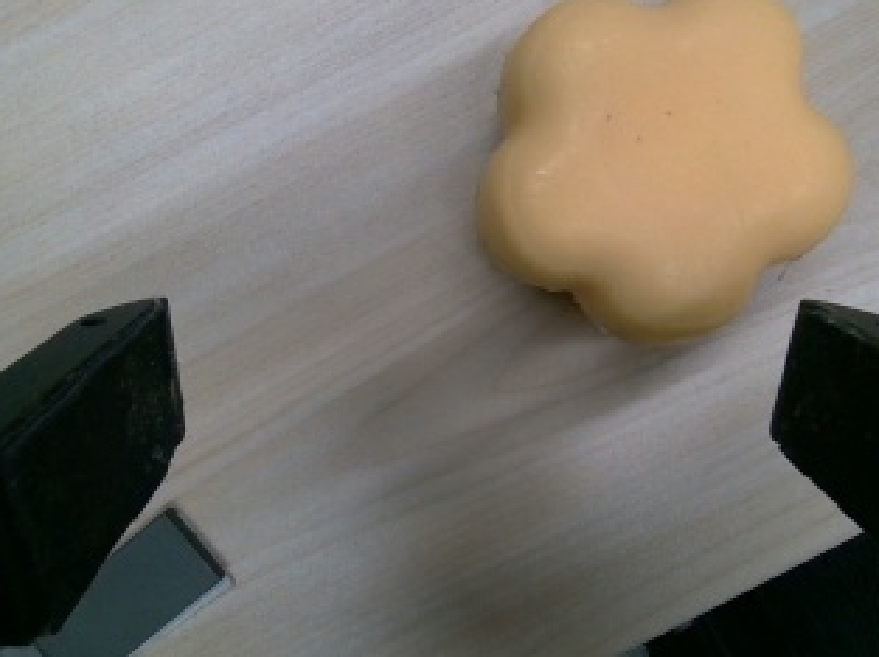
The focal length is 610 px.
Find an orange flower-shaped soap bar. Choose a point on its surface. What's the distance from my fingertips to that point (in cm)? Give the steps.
Where the fingertips would meet: at (490, 331), depth: about 11.2 cm
Orange flower-shaped soap bar: at (664, 186), depth: about 10.0 cm
Forward = object depth - fingertip depth = 10.0 - 11.2 = -1.2 cm
Right of the fingertips: about 2.8 cm
Down from the fingertips: about -2.4 cm
Total distance = sqrt(forward^2 + right^2 + down^2) = sqrt((-1.2)^2 + 2.8^2 + (-2.4)^2) = 3.9 cm
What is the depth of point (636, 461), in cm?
13.9
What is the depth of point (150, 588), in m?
0.139
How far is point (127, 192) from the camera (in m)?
0.137
